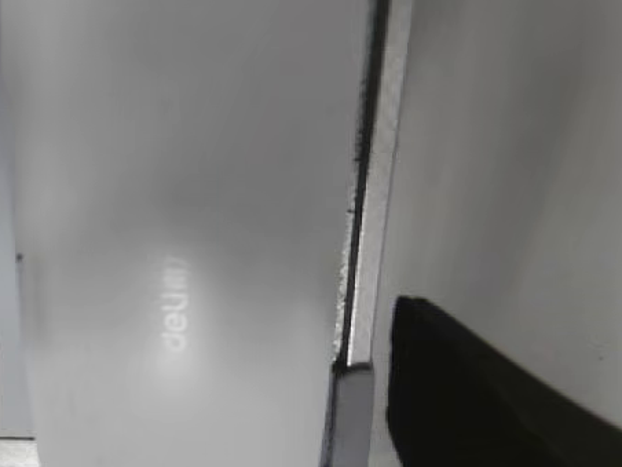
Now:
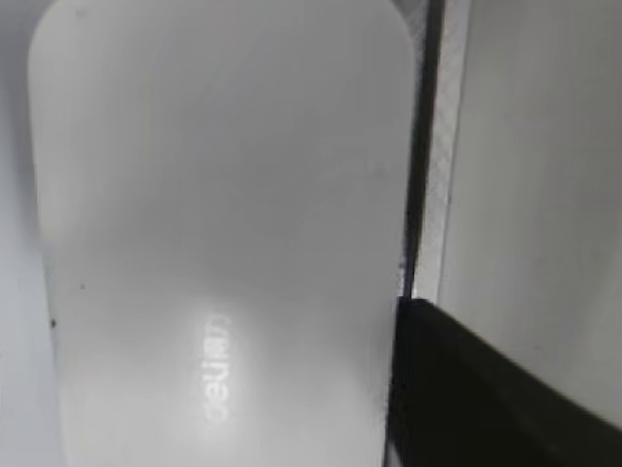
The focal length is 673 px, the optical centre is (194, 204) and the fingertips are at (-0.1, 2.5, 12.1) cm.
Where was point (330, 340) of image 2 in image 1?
[285, 274]
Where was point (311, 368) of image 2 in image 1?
[266, 298]
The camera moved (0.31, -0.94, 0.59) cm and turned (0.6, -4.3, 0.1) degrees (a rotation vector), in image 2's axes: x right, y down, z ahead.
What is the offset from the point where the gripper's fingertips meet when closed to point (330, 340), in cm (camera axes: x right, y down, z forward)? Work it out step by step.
Match in image 1: (285, 274)
Lens distortion: small
Corrected for the turn = (285, 274) rotated by (-0.6, 4.3, -0.1) degrees = (337, 282)
Shift in y = 282 - 340 = -58 px
Pixels from centre = 282 - 204 = 78 px
Depth = (focal length · move down - pixels from centre · move ahead) / shift = (673 · (-0.94) - 78 · 0.59) / (-58) = (-632.62 - 46.02) / (-58) = -678.64 / (-58) = 11.7 cm
Right of the camera = (x - centre x) · depth / focal length = (330 - 194) · 11.7 / 673 = 2.4 cm
Down from the camera = (y - centre y) · depth / focal length = (340 - 204) · 11.7 / 673 = 2.4 cm
From the fingertips = (right, down, depth) - fingertips = (2.4, 2.4, 11.7) - (-0.1, 2.5, 12.1) = (2.5, -0.1, -0.4) cm
Between the fingers? maybe
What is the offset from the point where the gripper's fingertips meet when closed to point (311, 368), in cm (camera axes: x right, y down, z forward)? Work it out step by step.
Match in image 1: (266, 298)
Lens distortion: small
Corrected for the turn = (266, 298) rotated by (-0.6, 4.3, -0.1) degrees = (318, 306)
Shift in y = 306 - 368 = -62 px
Pixels from centre = 306 - 204 = 102 px
Depth = (focal length · move down - pixels from centre · move ahead) / shift = (673 · (-0.94) - 102 · 0.59) / (-62) = (-632.62 - 60.18) / (-62) = -692.8 / (-62) = 11.2 cm
Right of the camera = (x - centre x) · depth / focal length = (311 - 194) · 11.2 / 673 = 1.9 cm
Down from the camera = (y - centre y) · depth / focal length = (368 - 204) · 11.2 / 673 = 2.7 cm
From the fingertips = (right, down, depth) - fingertips = (1.9, 2.7, 11.2) - (-0.1, 2.5, 12.1) = (2.0, 0.2, -0.9) cm
Between the fingers? maybe
